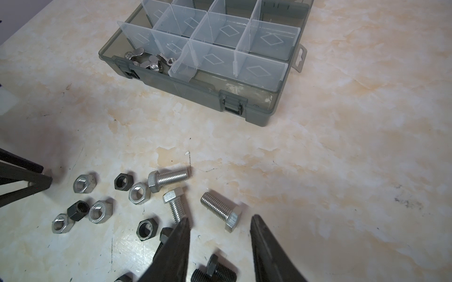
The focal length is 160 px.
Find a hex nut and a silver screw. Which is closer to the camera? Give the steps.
Hex nut: at (79, 209), depth ≈ 20.6 cm
Silver screw: at (229, 214), depth ≈ 17.9 cm
Compare the depths: 17.9 < 20.6
Closer to the camera: silver screw
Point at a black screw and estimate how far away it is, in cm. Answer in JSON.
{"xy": [217, 269], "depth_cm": 16.8}
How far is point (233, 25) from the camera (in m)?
0.26
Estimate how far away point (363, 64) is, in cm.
25.4
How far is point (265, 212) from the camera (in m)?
0.19
